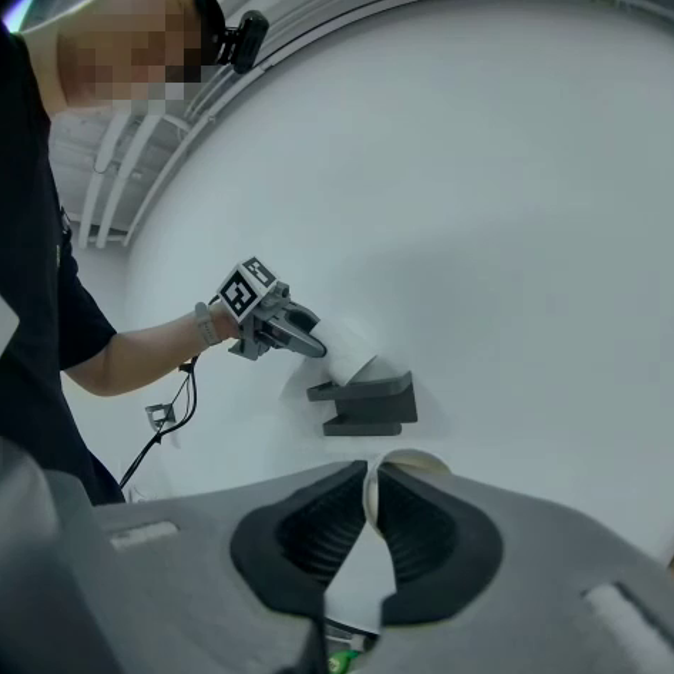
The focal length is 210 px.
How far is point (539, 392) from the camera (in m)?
0.301
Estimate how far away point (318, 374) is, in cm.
46.5
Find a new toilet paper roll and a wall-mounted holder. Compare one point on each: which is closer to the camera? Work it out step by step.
New toilet paper roll: at (349, 352), depth ≈ 33.8 cm
Wall-mounted holder: at (371, 408), depth ≈ 42.1 cm
Comparison: 33.8 < 42.1
Answer: new toilet paper roll
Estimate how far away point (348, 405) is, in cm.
44.2
